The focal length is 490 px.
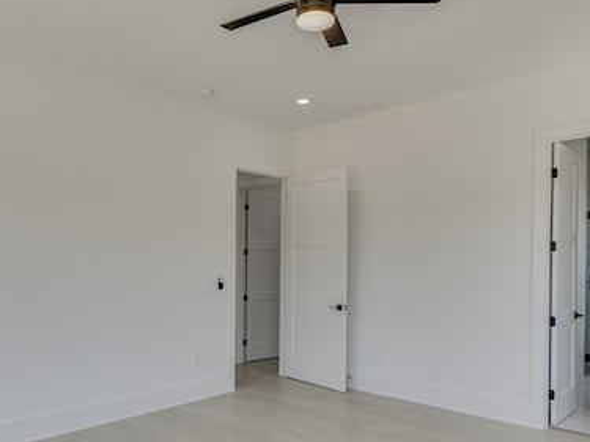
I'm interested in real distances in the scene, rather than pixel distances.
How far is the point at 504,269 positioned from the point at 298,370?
2359mm

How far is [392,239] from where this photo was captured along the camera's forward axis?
5146 mm

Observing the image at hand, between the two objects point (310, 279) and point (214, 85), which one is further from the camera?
point (310, 279)

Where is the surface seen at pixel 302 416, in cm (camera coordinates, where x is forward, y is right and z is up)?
(422, 6, -171)

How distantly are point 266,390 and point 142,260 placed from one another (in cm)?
195

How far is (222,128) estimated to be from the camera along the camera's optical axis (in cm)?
502

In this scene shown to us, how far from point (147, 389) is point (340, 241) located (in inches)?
95.6

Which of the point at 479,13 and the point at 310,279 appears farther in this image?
the point at 310,279

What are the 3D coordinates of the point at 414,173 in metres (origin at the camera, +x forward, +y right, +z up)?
(5.04, 1.13, 0.44)

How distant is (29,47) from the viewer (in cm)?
341

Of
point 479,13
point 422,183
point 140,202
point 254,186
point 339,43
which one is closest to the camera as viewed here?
point 339,43

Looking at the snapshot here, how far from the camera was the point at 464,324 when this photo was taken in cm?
465

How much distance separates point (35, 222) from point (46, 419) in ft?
4.92

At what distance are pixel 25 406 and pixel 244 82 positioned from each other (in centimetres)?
314

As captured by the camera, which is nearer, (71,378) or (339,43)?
(339,43)

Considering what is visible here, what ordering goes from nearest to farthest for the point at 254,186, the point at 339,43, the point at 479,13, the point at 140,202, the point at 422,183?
the point at 339,43, the point at 479,13, the point at 140,202, the point at 422,183, the point at 254,186

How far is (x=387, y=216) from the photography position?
17.0 ft

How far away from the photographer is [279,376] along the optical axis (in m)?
5.63

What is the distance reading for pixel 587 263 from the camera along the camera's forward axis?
6603mm

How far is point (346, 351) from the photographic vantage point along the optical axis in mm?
5237

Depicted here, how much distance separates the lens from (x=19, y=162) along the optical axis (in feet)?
11.1

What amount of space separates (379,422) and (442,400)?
84cm

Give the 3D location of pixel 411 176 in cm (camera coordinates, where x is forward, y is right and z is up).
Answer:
(506, 111, 42)
